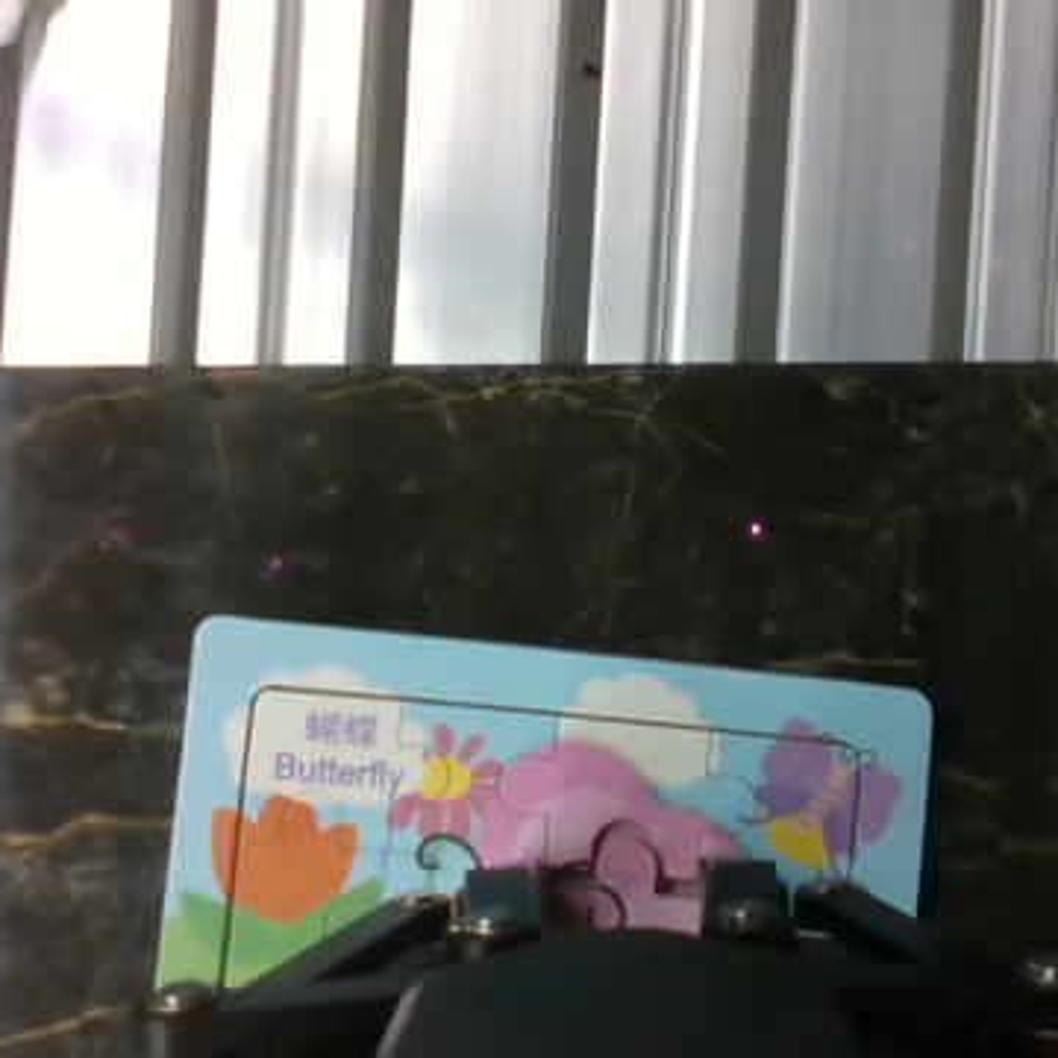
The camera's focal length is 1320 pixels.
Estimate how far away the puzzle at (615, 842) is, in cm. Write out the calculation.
Physical size ~ 14.7 cm
Endpoints: (181, 799), (918, 873)
Size in the image = sqrt((918 - 181)**2 + (873 - 799)**2) = 741 px
Depth = focal length * physical size / size in the image = 1320 * 14.7 / 741 = 26.2 cm
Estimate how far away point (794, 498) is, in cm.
27.0
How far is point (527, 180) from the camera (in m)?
0.274
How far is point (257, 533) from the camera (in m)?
0.270
